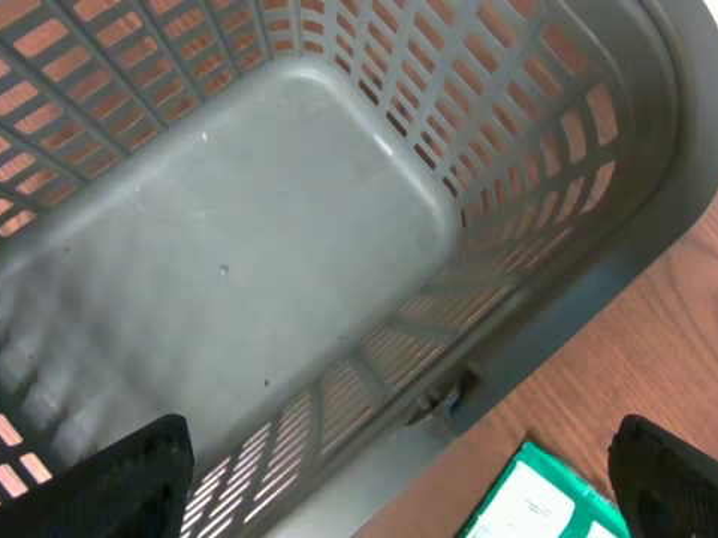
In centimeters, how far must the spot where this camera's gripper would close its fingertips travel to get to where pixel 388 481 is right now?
6.3

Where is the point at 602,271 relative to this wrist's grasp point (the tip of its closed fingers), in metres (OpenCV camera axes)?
(0.078, -0.033, 0.068)

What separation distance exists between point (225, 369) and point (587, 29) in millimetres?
345

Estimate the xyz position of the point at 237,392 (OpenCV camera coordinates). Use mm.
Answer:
(-98, 100, 402)

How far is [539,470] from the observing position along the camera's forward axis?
15.84 inches

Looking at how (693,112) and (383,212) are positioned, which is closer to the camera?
(693,112)

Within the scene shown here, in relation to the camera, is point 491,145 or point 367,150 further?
point 367,150

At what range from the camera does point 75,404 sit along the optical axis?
39.7 cm

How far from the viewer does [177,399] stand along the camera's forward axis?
399 mm

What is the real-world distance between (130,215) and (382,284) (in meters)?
0.216

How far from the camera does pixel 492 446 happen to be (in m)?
0.413

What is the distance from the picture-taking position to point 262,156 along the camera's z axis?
0.428 meters

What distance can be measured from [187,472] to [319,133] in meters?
0.372

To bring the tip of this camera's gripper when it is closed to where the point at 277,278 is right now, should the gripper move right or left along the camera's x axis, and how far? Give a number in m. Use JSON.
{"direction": "left", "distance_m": 0.075}

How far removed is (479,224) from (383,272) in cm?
9.1

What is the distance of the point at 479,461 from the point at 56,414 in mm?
343

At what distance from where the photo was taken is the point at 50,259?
40.9 centimetres

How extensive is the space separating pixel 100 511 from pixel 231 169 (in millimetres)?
380

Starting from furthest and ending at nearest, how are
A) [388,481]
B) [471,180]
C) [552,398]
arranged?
[552,398] > [471,180] > [388,481]

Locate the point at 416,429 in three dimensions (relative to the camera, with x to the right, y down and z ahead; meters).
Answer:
(0.018, 0.051, 0.152)

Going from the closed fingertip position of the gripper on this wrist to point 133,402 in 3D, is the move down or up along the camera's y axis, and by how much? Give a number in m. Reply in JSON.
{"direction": "down", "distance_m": 0.072}

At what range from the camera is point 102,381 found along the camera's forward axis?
39.9 cm

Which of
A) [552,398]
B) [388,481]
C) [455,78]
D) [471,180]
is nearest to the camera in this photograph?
[388,481]

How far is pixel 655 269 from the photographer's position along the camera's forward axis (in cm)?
43.9

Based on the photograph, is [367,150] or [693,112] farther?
[367,150]

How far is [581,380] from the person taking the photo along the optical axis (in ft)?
1.387

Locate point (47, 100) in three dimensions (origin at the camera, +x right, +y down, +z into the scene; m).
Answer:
(-0.196, -0.106, 0.321)
